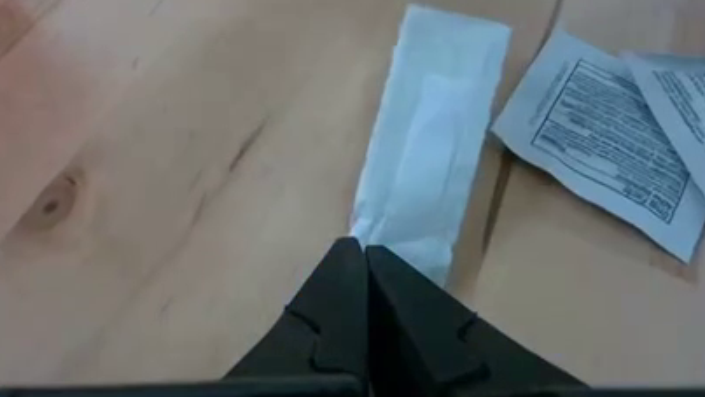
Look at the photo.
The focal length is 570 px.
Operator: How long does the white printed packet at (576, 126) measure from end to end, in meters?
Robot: 0.049
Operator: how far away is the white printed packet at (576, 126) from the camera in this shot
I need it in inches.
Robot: 5.4
